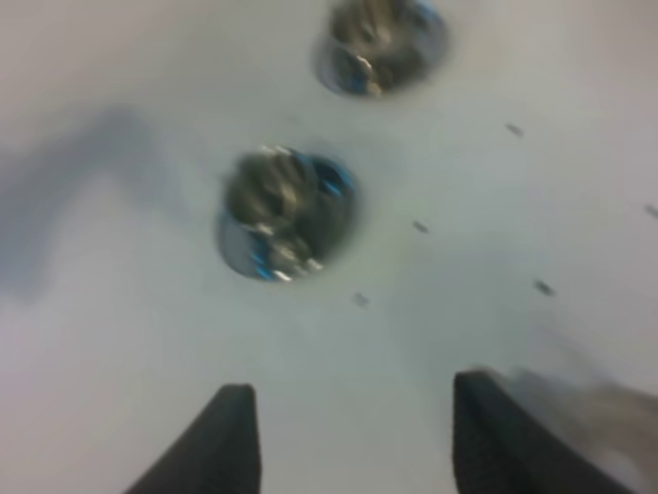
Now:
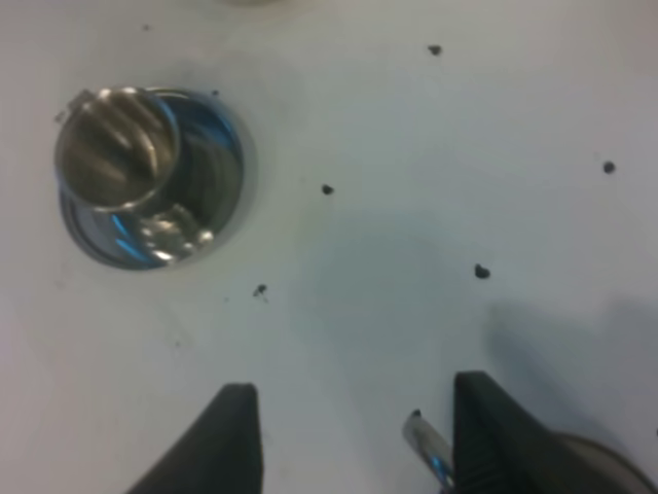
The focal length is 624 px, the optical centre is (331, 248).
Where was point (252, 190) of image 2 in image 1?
[361, 227]
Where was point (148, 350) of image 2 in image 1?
[271, 343]
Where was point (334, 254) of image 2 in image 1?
[423, 276]
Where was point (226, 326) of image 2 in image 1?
[333, 327]
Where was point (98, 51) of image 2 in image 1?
[252, 130]
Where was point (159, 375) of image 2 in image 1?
[278, 362]
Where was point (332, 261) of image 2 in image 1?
[421, 281]
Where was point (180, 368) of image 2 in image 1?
[294, 358]
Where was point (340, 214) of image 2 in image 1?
[430, 246]
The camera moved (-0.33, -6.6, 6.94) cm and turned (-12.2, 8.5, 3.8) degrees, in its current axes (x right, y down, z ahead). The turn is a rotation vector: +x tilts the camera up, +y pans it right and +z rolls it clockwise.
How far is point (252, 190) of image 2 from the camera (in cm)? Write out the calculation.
Same point in image 1: (361, 227)
Lens distortion: small
Without the rotation = (361, 227) rotated by (12.2, -8.5, -3.8) degrees = (261, 92)
Shift in y = 92 - 190 = -98 px
Pixels from centre = 92 - 248 = -156 px
Depth = (focal length × move down - pixels from centre × move ahead) / shift = (624 × (-6.6) - (-156) × 6.94) / (-98) = (-4118.4 - (-1082.64)) / (-98) = -3035.76 / (-98) = 31.0 cm
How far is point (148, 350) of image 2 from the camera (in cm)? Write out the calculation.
Same point in image 1: (271, 343)
Lens distortion: small
Without the rotation = (271, 343) rotated by (12.2, -8.5, -3.8) degrees = (179, 217)
Shift in y = 217 - 350 = -133 px
Pixels from centre = 217 - 248 = -31 px
Depth = (focal length × move down - pixels from centre × move ahead) / shift = (624 × (-6.6) - (-31) × 6.94) / (-133) = (-4118.4 - (-215.14)) / (-133) = -3903.26 / (-133) = 29.3 cm
